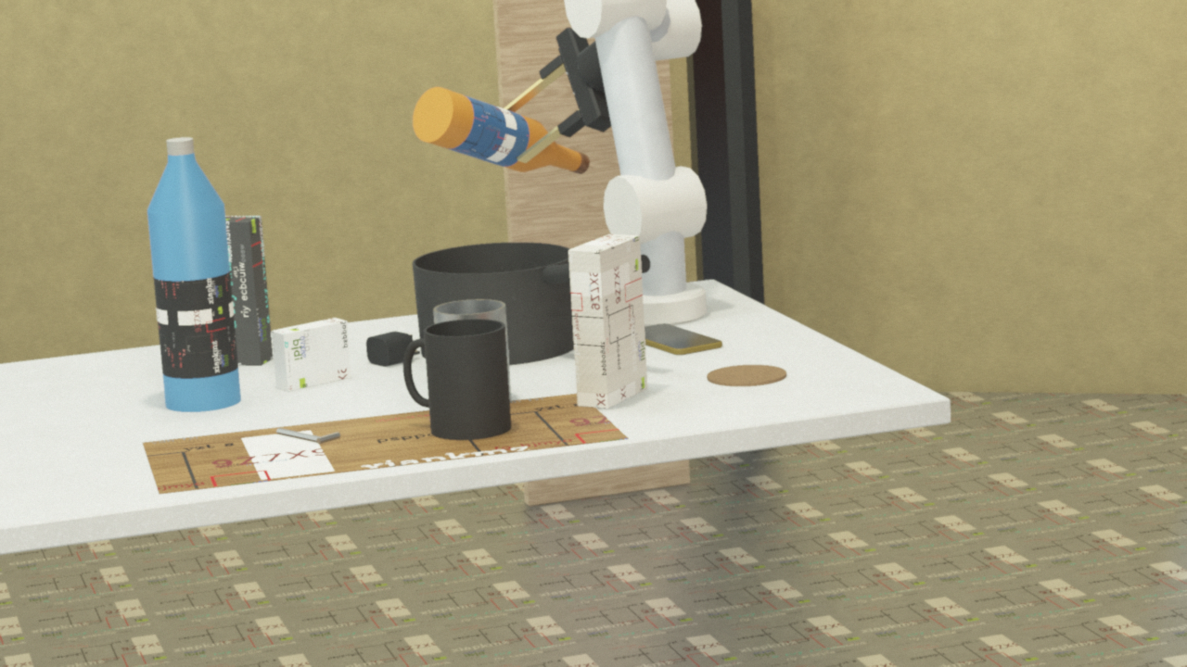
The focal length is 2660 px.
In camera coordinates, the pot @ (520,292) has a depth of 3.2m.
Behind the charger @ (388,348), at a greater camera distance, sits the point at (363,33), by 3.3m.
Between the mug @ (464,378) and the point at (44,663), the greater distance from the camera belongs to the point at (44,663).
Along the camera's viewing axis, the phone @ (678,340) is 3.3m out.
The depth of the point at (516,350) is 3.2m.
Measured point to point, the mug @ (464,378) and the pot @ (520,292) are 0.4m apart.
